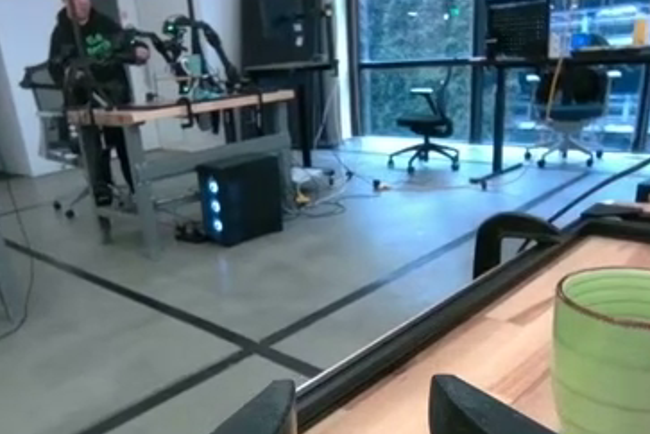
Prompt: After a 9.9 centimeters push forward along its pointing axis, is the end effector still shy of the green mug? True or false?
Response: True.

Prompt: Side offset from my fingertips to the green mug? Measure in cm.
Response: Right by 16 centimeters.

